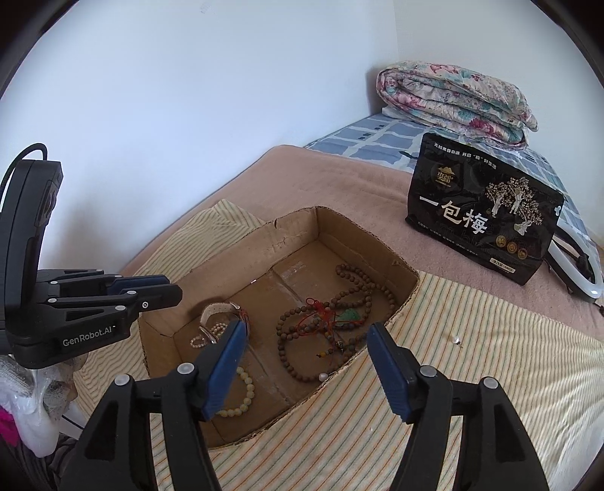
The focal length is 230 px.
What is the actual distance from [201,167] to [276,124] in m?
0.249

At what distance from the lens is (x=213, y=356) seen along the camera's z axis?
0.081m

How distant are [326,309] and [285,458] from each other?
6.41 inches

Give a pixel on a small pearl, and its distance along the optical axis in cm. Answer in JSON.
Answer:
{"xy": [456, 338], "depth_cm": 20.9}

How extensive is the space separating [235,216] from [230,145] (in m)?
0.210

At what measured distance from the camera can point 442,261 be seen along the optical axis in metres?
0.291

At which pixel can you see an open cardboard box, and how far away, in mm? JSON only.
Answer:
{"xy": [295, 234], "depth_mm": 306}

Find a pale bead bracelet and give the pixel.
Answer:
[241, 396]

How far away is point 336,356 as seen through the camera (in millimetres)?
219

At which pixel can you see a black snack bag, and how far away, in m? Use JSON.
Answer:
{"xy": [483, 219], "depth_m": 0.253}

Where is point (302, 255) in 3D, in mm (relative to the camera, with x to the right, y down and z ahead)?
(-1, -10, 312)

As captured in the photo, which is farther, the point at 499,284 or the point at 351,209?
the point at 351,209

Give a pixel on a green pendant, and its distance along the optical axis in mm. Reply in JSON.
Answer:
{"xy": [350, 315], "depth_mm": 240}

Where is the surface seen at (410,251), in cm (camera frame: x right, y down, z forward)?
(15.3, -1.6, 31.1)

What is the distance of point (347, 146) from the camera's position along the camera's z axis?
2.043 feet

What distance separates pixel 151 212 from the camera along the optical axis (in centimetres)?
39.0

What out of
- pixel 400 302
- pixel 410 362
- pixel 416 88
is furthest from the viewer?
pixel 416 88

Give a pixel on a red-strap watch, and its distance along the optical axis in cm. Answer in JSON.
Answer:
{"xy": [217, 308], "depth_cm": 25.8}

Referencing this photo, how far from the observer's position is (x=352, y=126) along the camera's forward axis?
79.1 centimetres

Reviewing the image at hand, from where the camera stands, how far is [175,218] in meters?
0.443

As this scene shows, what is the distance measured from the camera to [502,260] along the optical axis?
0.244 m

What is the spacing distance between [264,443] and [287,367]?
0.278 ft

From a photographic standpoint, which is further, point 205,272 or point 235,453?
point 205,272
